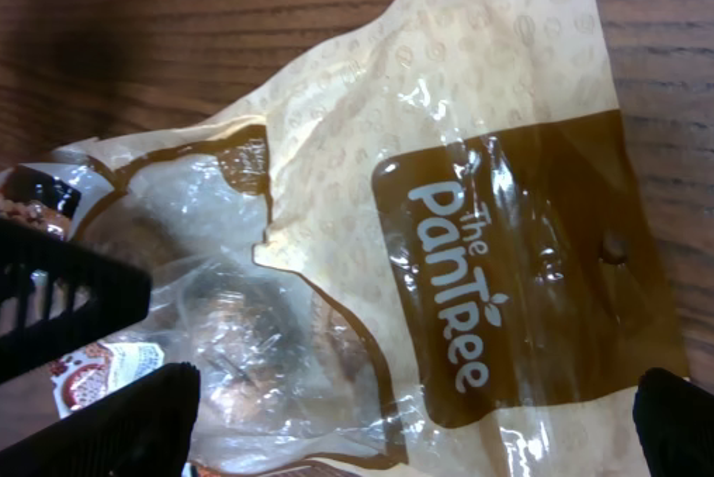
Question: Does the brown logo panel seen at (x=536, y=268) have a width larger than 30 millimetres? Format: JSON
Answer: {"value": true}

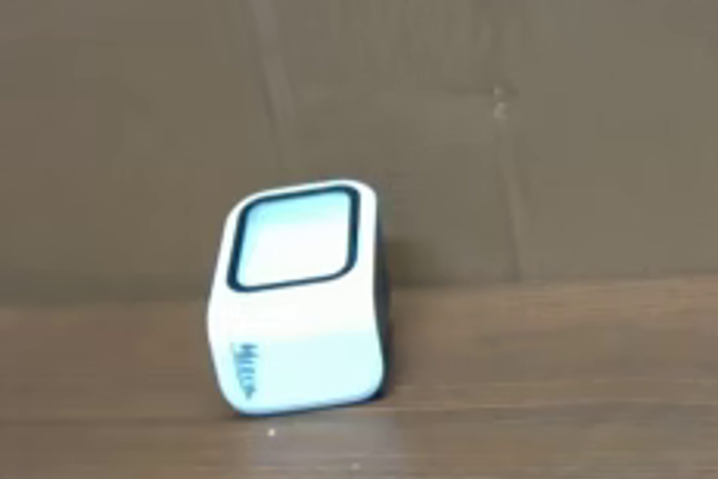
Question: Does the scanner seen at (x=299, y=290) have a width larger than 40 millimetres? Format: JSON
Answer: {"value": true}

